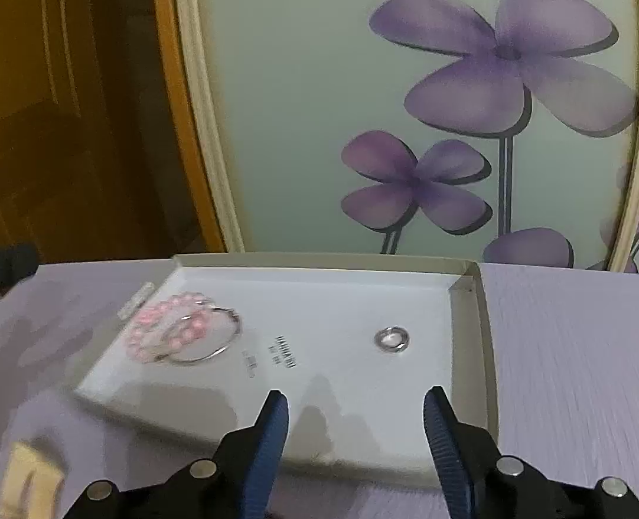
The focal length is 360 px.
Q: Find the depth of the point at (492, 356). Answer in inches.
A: 7.5in
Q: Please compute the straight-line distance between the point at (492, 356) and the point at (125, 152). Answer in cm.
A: 190.3cm
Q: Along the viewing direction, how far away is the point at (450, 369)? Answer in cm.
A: 22.0cm
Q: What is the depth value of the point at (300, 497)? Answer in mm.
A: 160mm
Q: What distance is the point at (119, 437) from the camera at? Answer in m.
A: 0.205m
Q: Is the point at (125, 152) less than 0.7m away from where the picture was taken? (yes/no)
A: No
